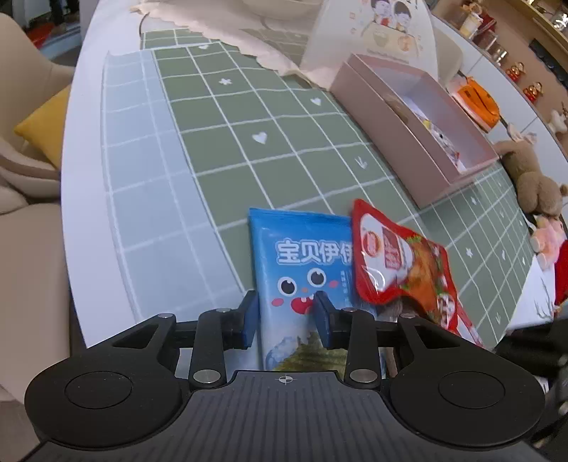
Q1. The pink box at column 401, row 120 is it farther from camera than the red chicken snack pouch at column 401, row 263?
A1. yep

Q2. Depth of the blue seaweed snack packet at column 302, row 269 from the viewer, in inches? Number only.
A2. 6.8

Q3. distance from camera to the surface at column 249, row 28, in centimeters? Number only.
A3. 35.8

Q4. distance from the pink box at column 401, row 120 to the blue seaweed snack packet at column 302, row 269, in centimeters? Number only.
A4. 20.1

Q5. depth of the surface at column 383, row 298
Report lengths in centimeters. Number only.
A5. 17.5

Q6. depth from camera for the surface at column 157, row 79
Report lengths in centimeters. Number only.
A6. 23.3

